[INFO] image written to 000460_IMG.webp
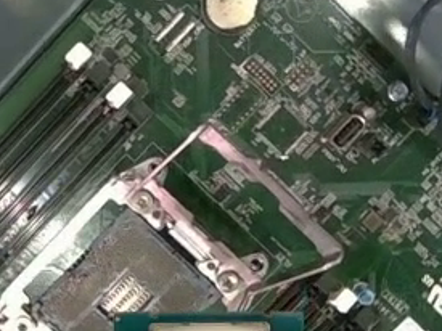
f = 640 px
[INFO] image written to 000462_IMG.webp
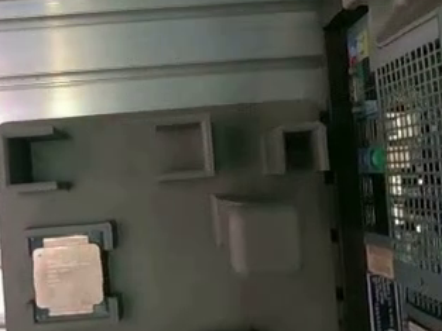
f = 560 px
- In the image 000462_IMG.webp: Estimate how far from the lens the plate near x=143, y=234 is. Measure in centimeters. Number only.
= 36.3
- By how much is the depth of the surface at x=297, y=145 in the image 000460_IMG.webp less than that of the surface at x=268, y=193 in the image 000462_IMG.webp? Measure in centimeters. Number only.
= 11.6
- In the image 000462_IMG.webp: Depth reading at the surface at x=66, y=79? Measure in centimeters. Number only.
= 36.7
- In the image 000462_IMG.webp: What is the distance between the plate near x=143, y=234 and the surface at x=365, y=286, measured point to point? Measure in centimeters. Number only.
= 14.7
